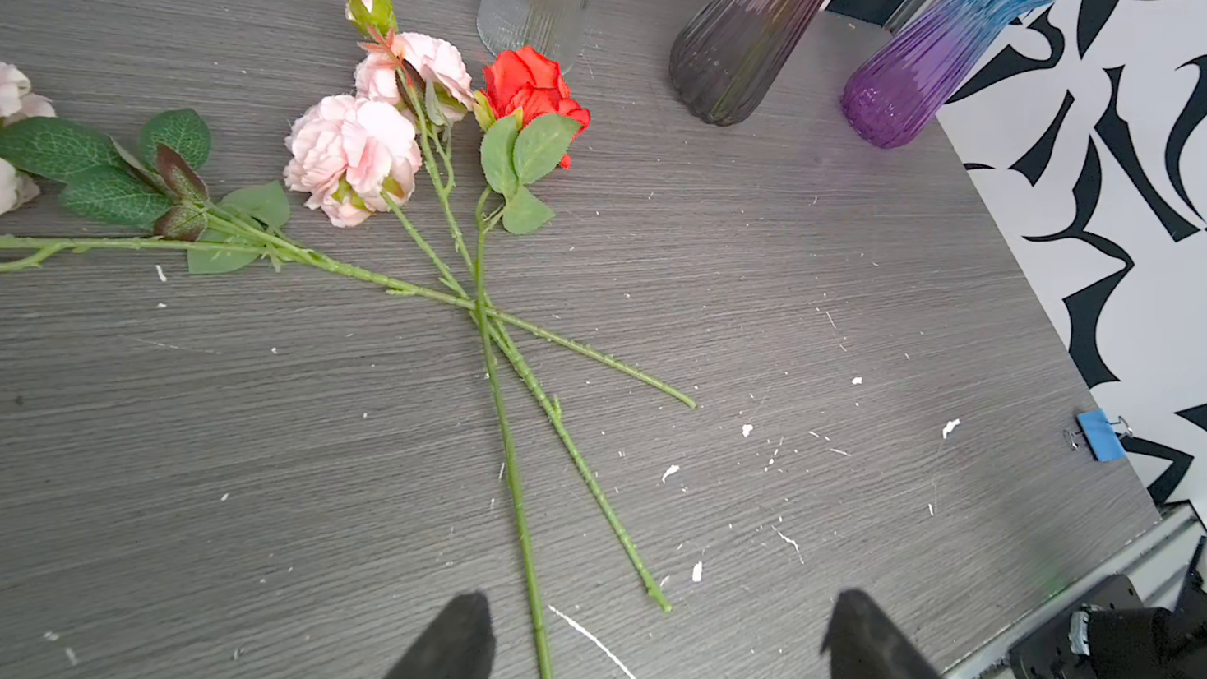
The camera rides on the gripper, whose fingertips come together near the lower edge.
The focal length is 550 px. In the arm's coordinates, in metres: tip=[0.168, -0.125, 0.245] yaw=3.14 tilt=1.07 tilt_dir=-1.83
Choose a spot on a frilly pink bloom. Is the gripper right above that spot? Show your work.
Frilly pink bloom: at (352, 140)
Where the gripper would land: (452, 660)
Error right in the picture ≈ -0.107 m
Error up in the picture ≈ 0.245 m
Picture right, in the arm's axes = (cos(yaw), sin(yaw)) = (cos(3.14), sin(3.14)) = (-1.000, 0.002)
Picture up, in the arm's axes = (-sin(yaw), cos(yaw)) = (-0.002, -1.000)
Move = error right × picture right + error up × picture up = -0.107 × (-1.000, 0.002) + 0.245 × (-0.002, -1.000) = (0.107, -0.245) m
Goal = tip + move = (0.168, -0.125) + (0.107, -0.245) = (0.275, -0.370) m
Distance to move = √(0.107² + (-0.245)²) = 0.267 m
Lined up (within 0.02 m)? 0.267 ≥ 0.02, so no
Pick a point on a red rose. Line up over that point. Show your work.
Red rose: at (528, 85)
Where the gripper would land: (452, 660)
Error right in the picture ≈ -0.016 m, ignoring height (the point only appears right of the landing spot because of the viewpoint)
Error up in the picture ≈ 0.326 m
Picture right, in the arm's axes = (cos(yaw), sin(yaw)) = (cos(3.14), sin(3.14)) = (-1.000, 0.002)
Picture up, in the arm's axes = (-sin(yaw), cos(yaw)) = (-0.002, -1.000)
Move = error right × picture right + error up × picture up = -0.016 × (-1.000, 0.002) + 0.326 × (-0.002, -1.000) = (0.015, -0.326) m
Goal = tip + move = (0.168, -0.125) + (0.015, -0.326) = (0.183, -0.451) m
Distance to move = √(0.015² + (-0.326)²) = 0.326 m
Lined up before moving (within 0.02 m)? 0.326 ≥ 0.02, so no
